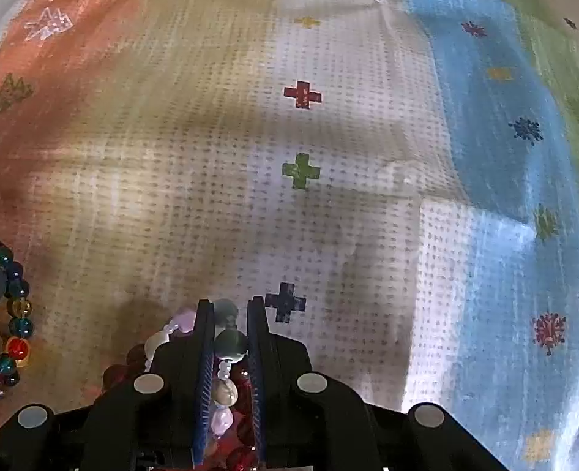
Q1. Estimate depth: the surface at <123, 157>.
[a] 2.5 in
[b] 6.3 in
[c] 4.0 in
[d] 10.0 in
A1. b

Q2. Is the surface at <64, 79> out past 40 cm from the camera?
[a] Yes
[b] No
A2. b

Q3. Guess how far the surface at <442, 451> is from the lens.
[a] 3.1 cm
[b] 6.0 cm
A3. b

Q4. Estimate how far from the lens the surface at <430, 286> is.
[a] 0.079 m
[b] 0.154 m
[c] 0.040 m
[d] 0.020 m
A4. b

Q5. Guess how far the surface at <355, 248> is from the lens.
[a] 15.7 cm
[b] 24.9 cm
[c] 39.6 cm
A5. a

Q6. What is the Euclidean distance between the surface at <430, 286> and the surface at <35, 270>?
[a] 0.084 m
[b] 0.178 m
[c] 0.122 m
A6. b

